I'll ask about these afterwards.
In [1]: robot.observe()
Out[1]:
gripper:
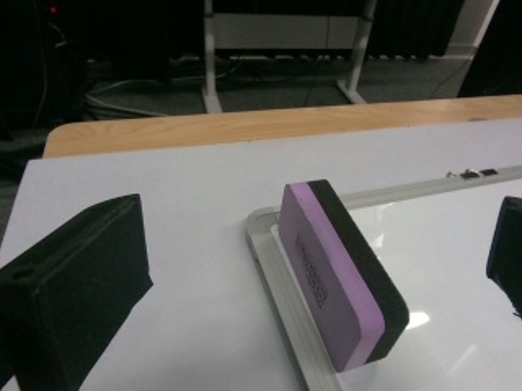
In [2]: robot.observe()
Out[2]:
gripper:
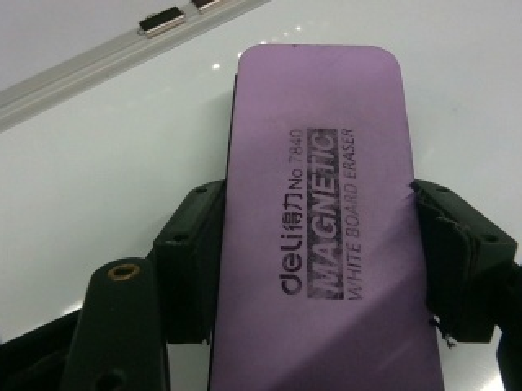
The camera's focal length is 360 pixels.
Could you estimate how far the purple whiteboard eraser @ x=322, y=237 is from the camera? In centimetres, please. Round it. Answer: The camera is 8 cm from the purple whiteboard eraser @ x=322, y=237.
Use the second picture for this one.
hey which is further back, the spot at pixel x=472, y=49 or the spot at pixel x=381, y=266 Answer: Looks like the spot at pixel x=472, y=49.
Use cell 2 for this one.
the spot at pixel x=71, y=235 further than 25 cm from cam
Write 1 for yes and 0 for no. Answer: 0
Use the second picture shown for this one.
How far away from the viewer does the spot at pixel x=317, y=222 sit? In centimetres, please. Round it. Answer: 8 cm or so.
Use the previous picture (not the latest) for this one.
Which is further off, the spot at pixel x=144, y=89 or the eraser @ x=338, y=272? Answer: The spot at pixel x=144, y=89.
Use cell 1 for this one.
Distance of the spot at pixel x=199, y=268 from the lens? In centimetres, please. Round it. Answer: Around 24 cm.
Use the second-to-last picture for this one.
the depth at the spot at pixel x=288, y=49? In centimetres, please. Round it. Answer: The spot at pixel x=288, y=49 sits about 176 cm away.
